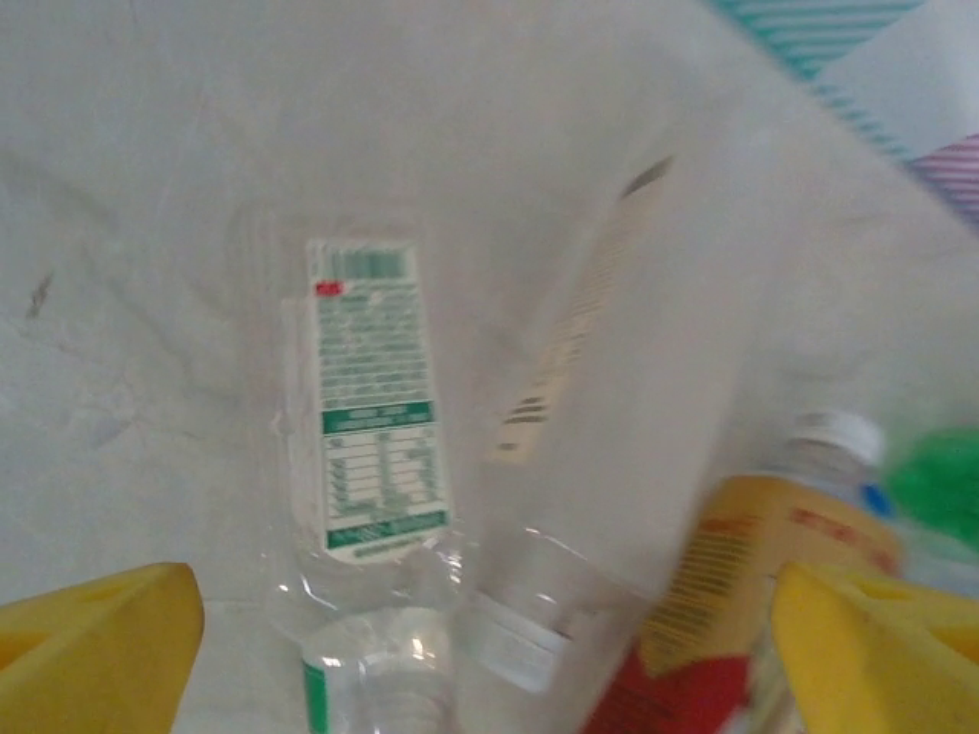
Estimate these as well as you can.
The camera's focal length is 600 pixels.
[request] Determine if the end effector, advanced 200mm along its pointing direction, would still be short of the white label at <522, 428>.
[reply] Nope
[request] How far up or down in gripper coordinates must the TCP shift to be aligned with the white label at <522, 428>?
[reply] Down 29mm
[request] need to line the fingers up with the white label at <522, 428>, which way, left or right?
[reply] Right
